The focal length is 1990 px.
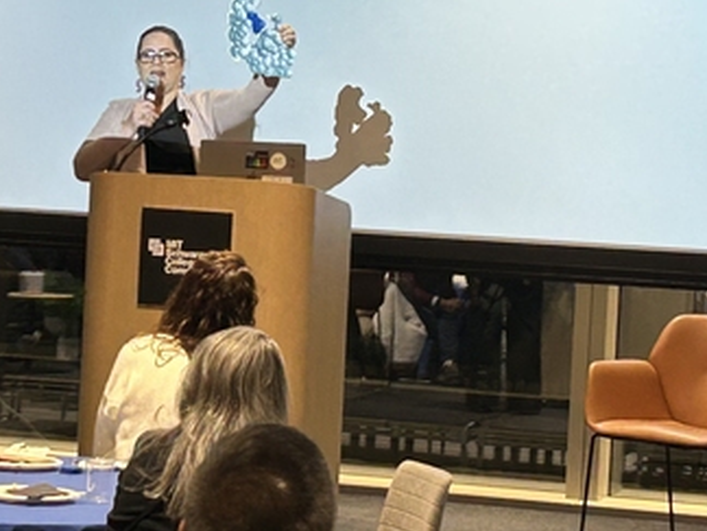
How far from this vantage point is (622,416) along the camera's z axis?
25.0 ft

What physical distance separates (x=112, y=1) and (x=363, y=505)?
2.50 m

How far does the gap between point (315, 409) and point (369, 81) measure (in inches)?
73.1

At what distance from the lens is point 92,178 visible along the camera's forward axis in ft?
23.5

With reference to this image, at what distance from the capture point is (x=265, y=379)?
4.17 metres

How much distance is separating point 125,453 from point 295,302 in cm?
117

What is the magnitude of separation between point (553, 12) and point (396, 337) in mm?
1890

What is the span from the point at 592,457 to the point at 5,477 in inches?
131

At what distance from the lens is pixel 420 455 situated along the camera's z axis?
957 centimetres

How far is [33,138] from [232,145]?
182 cm

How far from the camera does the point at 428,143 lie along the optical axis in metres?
8.39

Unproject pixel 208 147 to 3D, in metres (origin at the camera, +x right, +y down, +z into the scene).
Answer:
(-0.52, -0.42, 7.16)

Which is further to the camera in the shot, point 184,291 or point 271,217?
point 271,217

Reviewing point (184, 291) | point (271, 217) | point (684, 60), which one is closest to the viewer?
point (184, 291)

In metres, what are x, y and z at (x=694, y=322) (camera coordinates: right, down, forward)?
(1.32, 0.22, 7.73)

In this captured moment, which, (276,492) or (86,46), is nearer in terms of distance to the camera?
(276,492)

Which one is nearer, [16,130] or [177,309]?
[177,309]

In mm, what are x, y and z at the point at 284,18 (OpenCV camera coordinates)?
(-292, -1047, 8432)

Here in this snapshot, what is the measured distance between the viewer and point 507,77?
832 centimetres

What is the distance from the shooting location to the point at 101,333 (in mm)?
7082

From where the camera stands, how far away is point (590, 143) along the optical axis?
8.26 meters

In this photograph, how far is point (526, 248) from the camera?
8.28 m

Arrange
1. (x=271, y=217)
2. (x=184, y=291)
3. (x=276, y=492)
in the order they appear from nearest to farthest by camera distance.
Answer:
(x=276, y=492) < (x=184, y=291) < (x=271, y=217)
